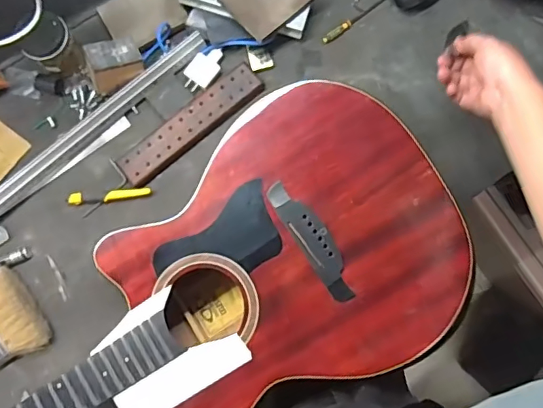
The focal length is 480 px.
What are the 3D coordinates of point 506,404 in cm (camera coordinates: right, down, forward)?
(14.3, 12.0, 30.2)

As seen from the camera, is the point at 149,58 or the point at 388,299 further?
the point at 149,58

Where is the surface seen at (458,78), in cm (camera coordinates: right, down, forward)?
(26.3, -17.8, 65.8)

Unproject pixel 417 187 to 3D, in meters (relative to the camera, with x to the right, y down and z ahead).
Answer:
(0.190, -0.023, 0.624)

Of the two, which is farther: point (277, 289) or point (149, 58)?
point (149, 58)

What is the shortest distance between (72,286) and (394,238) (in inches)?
18.54

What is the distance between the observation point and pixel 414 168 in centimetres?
62.6

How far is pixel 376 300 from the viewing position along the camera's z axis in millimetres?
621

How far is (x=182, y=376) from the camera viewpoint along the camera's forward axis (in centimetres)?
60.5

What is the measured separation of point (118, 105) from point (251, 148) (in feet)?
0.830

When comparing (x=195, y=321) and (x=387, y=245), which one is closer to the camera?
(x=387, y=245)

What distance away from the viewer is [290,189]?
62.0 cm

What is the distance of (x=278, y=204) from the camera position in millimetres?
615

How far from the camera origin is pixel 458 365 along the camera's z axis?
144.6cm

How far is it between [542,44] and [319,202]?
47.6cm

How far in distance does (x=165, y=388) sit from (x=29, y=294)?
0.263 m

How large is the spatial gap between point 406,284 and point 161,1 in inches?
22.72

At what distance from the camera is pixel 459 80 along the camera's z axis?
658 mm

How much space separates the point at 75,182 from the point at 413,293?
509 millimetres

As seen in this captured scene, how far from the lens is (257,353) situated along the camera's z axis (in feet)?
1.992

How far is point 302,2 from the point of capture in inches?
27.76
